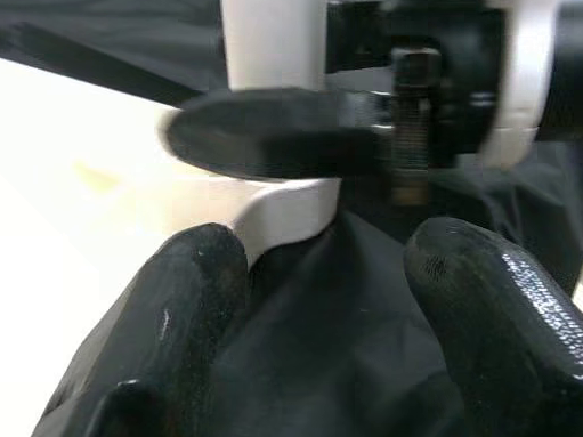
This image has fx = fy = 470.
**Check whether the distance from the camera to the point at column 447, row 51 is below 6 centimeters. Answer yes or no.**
no

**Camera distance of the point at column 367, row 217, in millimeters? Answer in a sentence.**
Measured from the camera, the point at column 367, row 217 is 228 millimeters away.

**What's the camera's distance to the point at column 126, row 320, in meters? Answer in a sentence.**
Relative to the camera, the point at column 126, row 320 sits at a depth of 0.062 meters.

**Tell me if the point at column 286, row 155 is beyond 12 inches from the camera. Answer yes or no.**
no

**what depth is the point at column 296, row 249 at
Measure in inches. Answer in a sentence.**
The point at column 296, row 249 is at a depth of 8.4 inches.

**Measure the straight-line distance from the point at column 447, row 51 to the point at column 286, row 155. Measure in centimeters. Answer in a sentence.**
The estimated distance from the point at column 286, row 155 to the point at column 447, row 51 is 4.9 centimeters.

